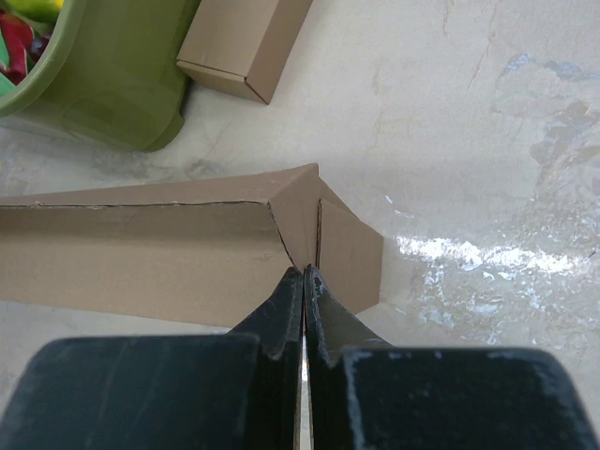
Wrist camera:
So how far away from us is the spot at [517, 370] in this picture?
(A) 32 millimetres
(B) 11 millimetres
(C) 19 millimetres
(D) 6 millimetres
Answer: (A)
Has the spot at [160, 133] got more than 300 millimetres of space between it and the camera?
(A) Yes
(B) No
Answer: (A)
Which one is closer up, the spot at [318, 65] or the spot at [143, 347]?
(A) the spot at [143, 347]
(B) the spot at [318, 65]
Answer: (A)
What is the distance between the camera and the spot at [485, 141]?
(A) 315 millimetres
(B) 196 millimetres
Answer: (A)
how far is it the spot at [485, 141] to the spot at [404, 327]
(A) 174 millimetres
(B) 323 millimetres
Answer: (A)
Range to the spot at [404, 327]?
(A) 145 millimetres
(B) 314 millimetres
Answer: (B)
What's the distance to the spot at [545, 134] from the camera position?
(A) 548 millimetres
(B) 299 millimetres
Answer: (B)
